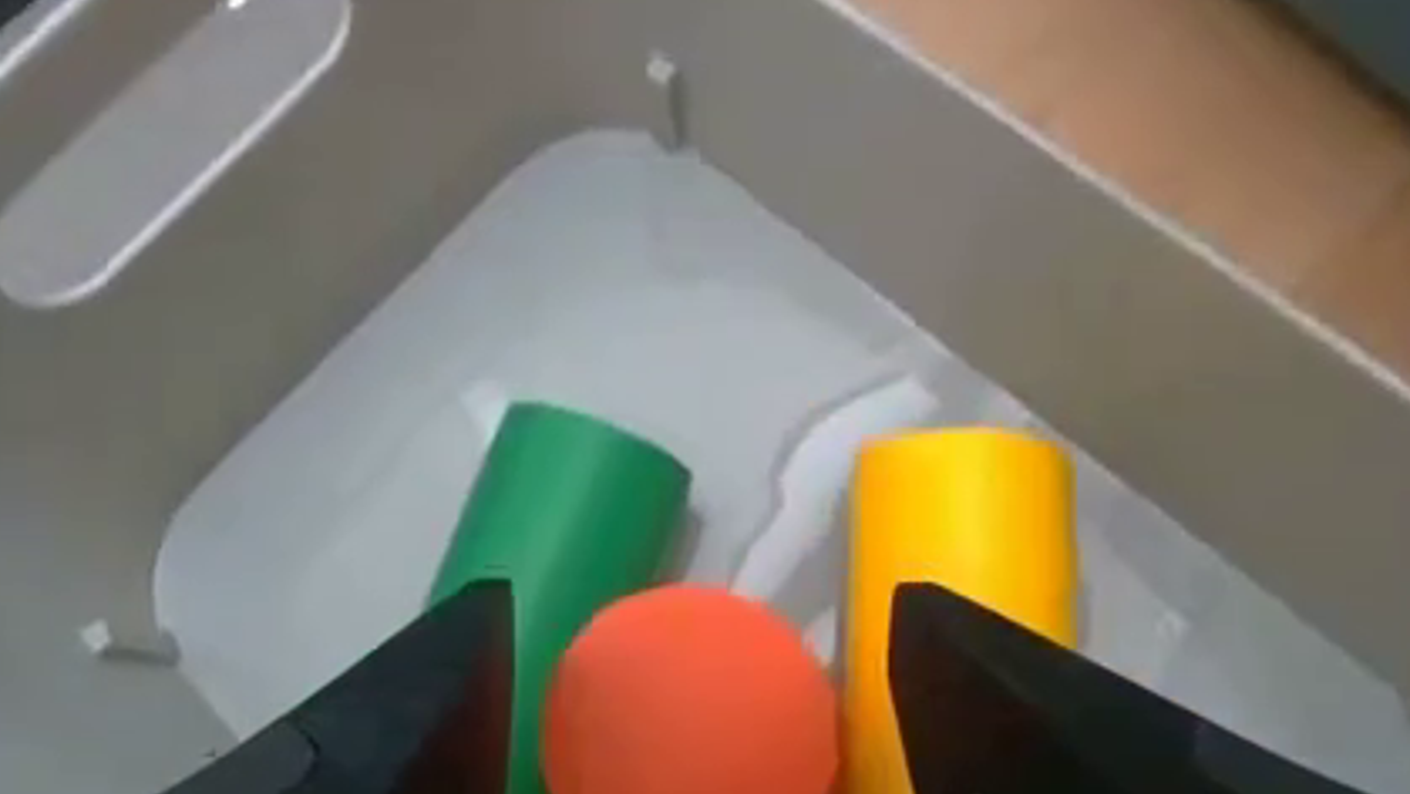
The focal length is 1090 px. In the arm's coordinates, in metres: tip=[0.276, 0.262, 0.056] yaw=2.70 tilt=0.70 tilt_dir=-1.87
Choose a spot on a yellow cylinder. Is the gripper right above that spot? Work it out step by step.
Yellow cylinder: pixel (967, 519)
Going straight down, the gripper lands at: (701, 649)
Error right in the image ≈ 0.032 m
Error up in the image ≈ 0.019 m
Image right, in the arm's axes = (cos(yaw), sin(yaw)) = (cos(2.70), sin(2.70)) = (-0.904, 0.427)
Image up, in the arm's axes = (-sin(yaw), cos(yaw)) = (-0.427, -0.904)
Move = error right × image right + error up × image up = 0.032 × (-0.904, 0.427) + 0.019 × (-0.427, -0.904) = (-0.037, -0.004) m
Goal = tip + move = (0.276, 0.262) + (-0.037, -0.004) = (0.239, 0.258) m
Length of the move = √((-0.037)² + (-0.004)²) = 0.037 m
Lined up (within 0.02 m)? 0.037 ≥ 0.02, so no
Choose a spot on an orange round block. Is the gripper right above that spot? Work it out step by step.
Orange round block: pixel (691, 731)
Going straight down, the gripper lands at: (701, 649)
Error right in the image ≈ -0.001 m
Error up in the image ≈ -0.009 m
Image right, in the arm's axes = (cos(yaw), sin(yaw)) = (cos(2.70), sin(2.70)) = (-0.904, 0.427)
Image up, in the arm's axes = (-sin(yaw), cos(yaw)) = (-0.427, -0.904)
Move = error right × image right + error up × image up = -0.001 × (-0.904, 0.427) + (-0.009) × (-0.427, -0.904) = (0.005, 0.008) m
Goal = tip + move = (0.276, 0.262) + (0.005, 0.008) = (0.281, 0.270) m
Length of the move = √(0.005² + 0.008²) = 0.009 m
Lined up (within 0.02 m)? 0.009 < 0.02, so yes
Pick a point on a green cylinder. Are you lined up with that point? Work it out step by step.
Green cylinder: pixel (567, 563)
Going straight down, the gripper lands at: (701, 649)
Error right in the image ≈ -0.018 m
Error up in the image ≈ 0.016 m
Image right, in the arm's axes = (cos(yaw), sin(yaw)) = (cos(2.70), sin(2.70)) = (-0.904, 0.427)
Image up, in the arm's axes = (-sin(yaw), cos(yaw)) = (-0.427, -0.904)
Move = error right × image right + error up × image up = -0.018 × (-0.904, 0.427) + 0.016 × (-0.427, -0.904) = (0.009, -0.022) m
Goal = tip + move = (0.276, 0.262) + (0.009, -0.022) = (0.285, 0.240) m
Length of the move = √(0.009² + (-0.022)²) = 0.024 m
Lined up (within 0.02 m)? 0.024 ≥ 0.02, so no
